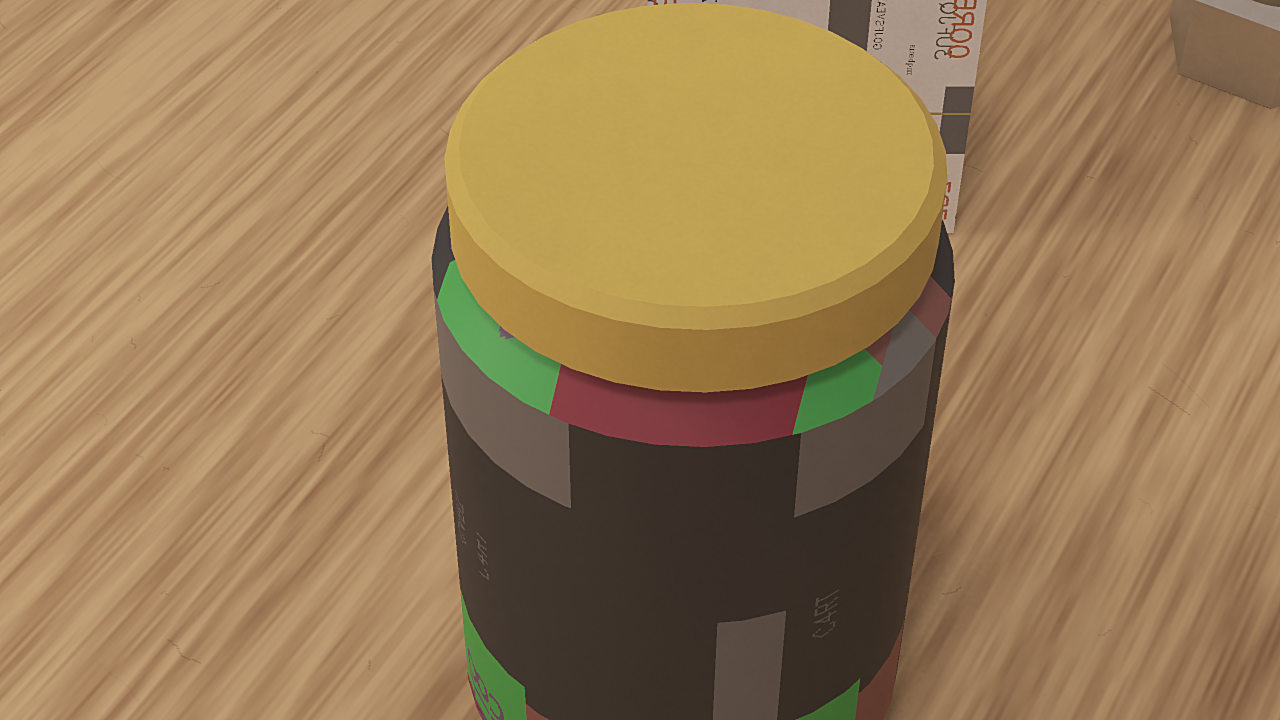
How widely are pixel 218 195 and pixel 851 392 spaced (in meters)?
0.21

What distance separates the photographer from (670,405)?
0.27 m

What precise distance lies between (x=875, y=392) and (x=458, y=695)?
115mm

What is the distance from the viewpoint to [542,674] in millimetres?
318

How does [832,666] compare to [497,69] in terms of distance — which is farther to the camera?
[832,666]

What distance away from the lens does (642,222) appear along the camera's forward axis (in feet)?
0.89

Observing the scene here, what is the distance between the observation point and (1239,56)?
469 mm

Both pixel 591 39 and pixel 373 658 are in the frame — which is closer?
pixel 591 39

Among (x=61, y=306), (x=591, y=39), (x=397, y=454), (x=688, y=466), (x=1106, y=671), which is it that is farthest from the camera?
(x=61, y=306)

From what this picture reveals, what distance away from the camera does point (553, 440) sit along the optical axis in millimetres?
279

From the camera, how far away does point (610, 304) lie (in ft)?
0.86

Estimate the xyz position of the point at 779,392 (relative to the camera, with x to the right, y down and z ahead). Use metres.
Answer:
(0.018, 0.004, 0.273)

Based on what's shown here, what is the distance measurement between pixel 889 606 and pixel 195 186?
0.20 m

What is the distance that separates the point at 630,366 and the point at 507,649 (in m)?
0.07

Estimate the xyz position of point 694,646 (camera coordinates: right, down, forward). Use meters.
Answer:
(0.008, 0.040, 0.301)

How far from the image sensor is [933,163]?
0.920 ft

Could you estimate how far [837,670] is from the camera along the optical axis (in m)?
0.32
